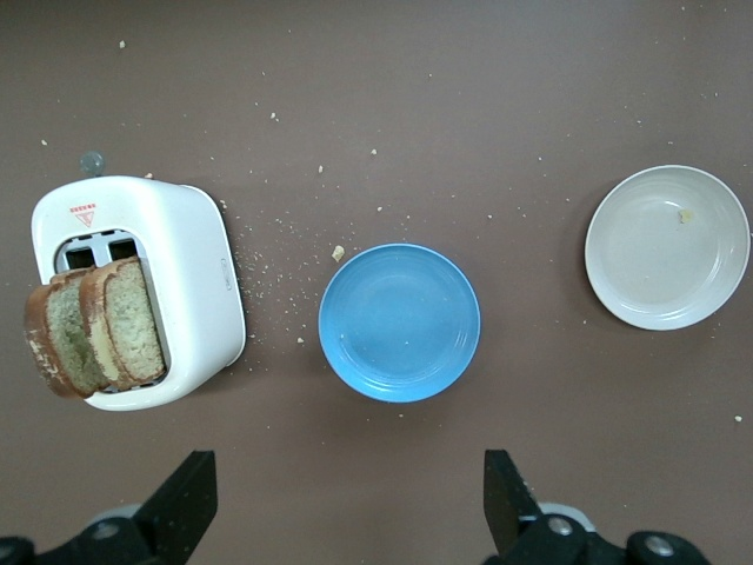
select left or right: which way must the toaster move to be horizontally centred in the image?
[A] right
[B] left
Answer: A
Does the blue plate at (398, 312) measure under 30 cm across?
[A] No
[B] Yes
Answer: B
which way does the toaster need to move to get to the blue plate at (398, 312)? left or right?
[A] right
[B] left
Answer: A
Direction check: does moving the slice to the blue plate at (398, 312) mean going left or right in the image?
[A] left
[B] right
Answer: B
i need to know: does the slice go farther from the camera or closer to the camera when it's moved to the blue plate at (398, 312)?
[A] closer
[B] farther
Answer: B
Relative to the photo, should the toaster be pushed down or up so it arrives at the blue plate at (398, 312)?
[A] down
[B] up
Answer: A
